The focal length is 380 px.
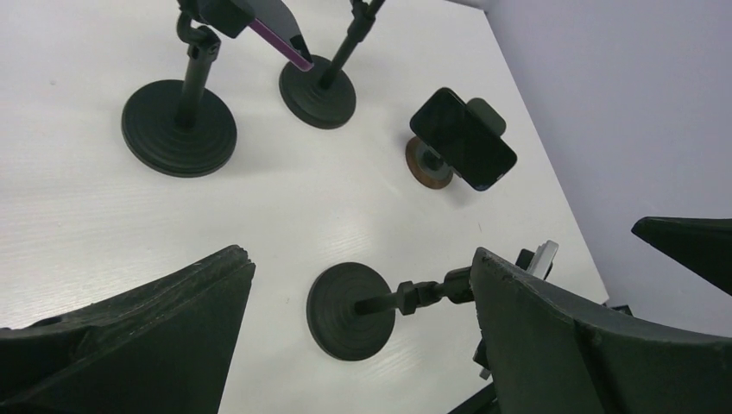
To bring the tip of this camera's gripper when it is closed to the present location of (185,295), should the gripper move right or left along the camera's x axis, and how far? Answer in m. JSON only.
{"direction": "left", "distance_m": 0.044}

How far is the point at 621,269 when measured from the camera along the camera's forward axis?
2.521 feet

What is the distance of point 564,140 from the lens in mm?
818

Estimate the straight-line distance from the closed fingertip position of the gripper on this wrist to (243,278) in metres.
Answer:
0.04

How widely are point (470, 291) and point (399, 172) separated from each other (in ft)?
0.99

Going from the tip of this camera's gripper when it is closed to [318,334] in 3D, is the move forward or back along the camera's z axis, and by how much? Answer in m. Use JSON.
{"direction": "forward", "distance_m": 0.258}

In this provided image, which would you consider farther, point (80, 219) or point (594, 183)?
point (594, 183)

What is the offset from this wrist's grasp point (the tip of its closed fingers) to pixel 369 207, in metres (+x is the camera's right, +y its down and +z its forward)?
(0.002, -0.022, 0.360)

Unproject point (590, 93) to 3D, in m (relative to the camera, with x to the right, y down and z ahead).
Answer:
(0.452, -0.242, 0.763)

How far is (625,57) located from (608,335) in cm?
84.3

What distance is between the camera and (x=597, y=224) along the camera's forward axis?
0.79 m

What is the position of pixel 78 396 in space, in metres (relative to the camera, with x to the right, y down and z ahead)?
(-0.051, 0.032, 0.064)

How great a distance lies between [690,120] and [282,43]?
73.0 cm

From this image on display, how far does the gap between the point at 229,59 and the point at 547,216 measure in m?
0.62

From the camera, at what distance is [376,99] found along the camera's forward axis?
586 mm

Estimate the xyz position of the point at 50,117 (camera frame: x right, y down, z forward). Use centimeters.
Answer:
(-30.0, -8.7, 34.6)

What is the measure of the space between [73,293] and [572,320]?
0.38 meters

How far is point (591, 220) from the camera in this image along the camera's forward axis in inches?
31.41

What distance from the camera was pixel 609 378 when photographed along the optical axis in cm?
6.0

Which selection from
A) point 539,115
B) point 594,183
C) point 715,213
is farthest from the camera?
point 539,115

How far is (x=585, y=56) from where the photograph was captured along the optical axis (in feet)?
2.49

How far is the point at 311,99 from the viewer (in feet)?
1.63

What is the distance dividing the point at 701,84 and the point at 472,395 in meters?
0.64

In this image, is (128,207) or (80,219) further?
(128,207)

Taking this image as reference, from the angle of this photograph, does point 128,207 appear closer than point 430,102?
Yes

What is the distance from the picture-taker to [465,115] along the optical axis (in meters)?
0.50

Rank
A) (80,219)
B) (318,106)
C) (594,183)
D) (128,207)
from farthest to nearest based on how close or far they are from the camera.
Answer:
(594,183), (318,106), (128,207), (80,219)
